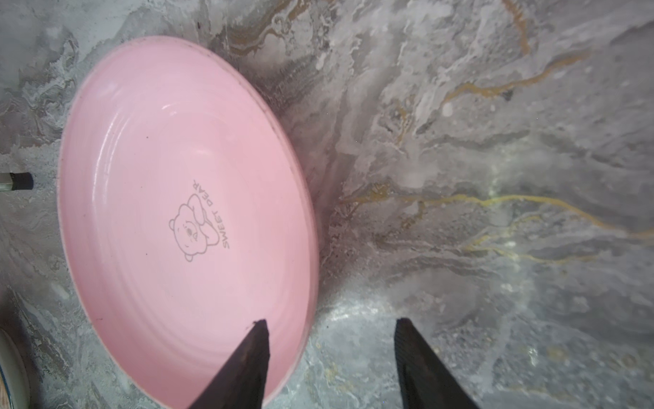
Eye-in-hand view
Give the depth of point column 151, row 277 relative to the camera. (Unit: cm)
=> 18.1 centimetres
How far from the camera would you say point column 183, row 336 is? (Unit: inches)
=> 6.8 inches
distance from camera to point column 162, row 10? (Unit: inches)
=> 6.0 inches
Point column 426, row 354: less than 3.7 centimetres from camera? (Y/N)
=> N
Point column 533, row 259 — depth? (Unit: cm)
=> 9.6 centimetres
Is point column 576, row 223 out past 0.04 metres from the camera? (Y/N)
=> Y
